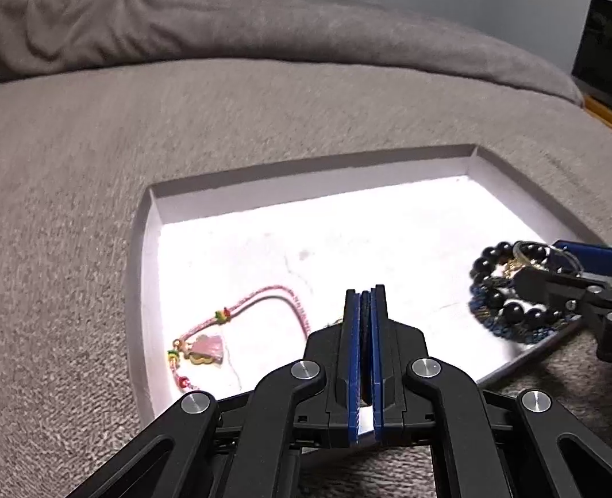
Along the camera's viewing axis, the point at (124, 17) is five hundred thirty-four millimetres out.
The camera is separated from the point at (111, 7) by five hundred twenty-eight millimetres.
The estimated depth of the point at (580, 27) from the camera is one thousand one hundred fifty-six millimetres.
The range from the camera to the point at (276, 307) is one hundred ninety-six millimetres.
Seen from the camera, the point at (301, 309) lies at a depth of one hundred ninety-five millimetres.
